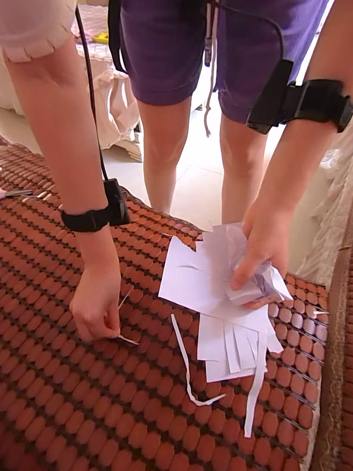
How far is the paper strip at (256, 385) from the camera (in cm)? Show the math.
Endpoints: (265, 335), (248, 437)
Actual span ≈ 11.5 cm
Apparent span = √((265 - 248)² + (437 - 335)²) = 103 px
Focal length ≈ 240 px
Distance from the camera = focal length × actual span / apparent span = 240 × 11.5 / 103 = 26.8 cm
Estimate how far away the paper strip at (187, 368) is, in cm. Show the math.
Endpoints: (171, 314), (223, 397)
Actual span ≈ 13.6 cm
Apparent span = √((223 - 171)² + (397 - 314)²) = 98 px
Distance from the camera = focal length × actual span / apparent span = 240 × 13.6 / 98 = 33.3 cm
